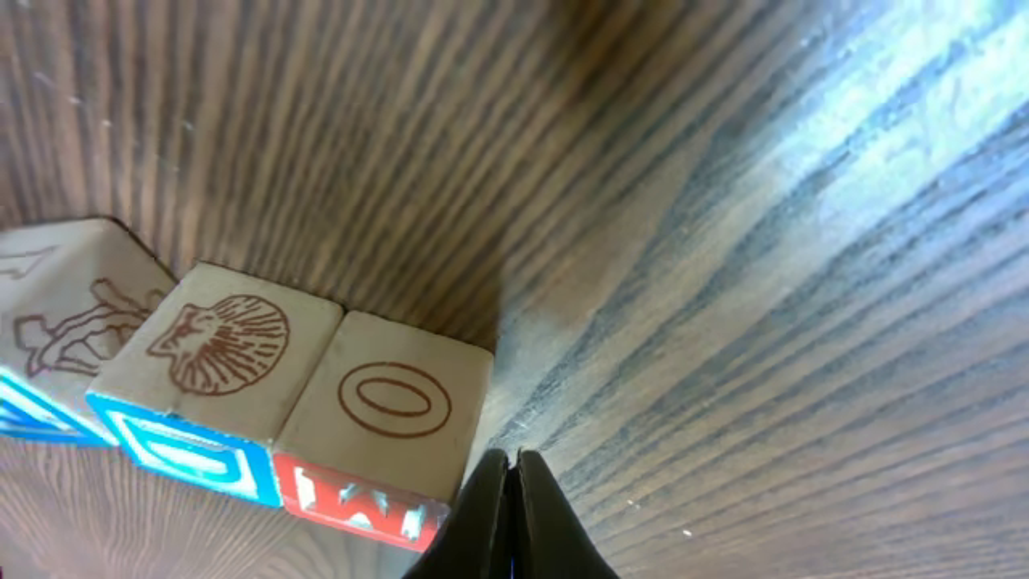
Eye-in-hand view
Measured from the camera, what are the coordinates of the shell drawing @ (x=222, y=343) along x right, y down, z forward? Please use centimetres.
[-4.9, 1.0, 8.8]
